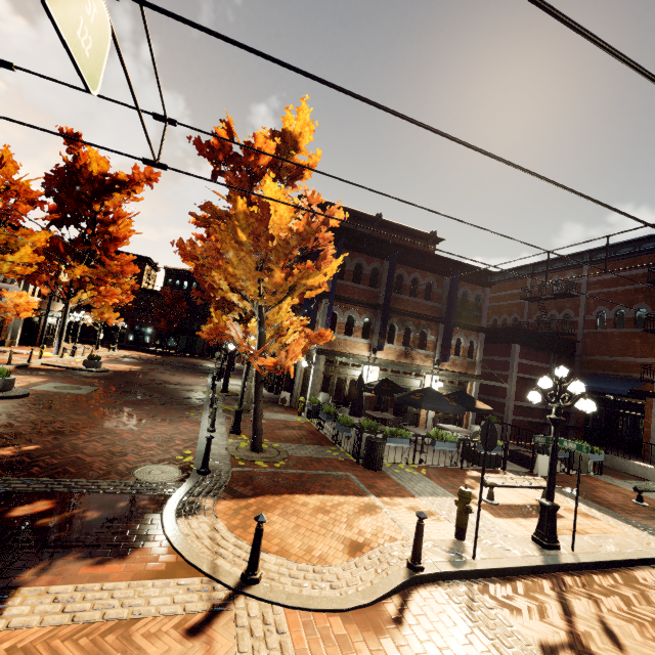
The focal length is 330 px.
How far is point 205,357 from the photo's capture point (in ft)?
172

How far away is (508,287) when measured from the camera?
26.8 m

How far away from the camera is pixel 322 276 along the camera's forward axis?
32.4 feet

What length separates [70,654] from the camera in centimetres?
320

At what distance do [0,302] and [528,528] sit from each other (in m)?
22.9

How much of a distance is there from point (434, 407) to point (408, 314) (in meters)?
7.32

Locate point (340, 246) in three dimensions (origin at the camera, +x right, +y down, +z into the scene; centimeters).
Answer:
(63, -402, 1617)

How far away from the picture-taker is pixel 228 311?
19.9 meters

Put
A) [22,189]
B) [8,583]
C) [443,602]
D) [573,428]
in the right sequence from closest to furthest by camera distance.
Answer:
[8,583], [443,602], [22,189], [573,428]

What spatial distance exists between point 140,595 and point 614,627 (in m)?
6.67

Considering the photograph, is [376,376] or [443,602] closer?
[443,602]

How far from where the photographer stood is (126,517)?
5621 mm

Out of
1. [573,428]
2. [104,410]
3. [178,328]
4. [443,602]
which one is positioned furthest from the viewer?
[178,328]

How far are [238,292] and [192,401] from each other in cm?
611

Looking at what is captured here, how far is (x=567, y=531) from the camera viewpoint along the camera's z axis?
768 cm

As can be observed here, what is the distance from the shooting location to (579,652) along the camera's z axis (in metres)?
4.25

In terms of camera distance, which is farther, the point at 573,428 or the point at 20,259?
the point at 573,428

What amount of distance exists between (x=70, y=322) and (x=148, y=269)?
571 inches

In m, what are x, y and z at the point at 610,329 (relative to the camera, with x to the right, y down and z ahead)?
(16.61, 0.09, 19.22)

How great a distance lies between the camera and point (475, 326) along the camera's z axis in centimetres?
1945

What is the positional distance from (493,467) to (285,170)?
1280cm

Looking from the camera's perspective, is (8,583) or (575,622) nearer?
(8,583)

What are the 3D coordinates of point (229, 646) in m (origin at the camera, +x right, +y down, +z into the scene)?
(-1.06, 3.46, 3.55)
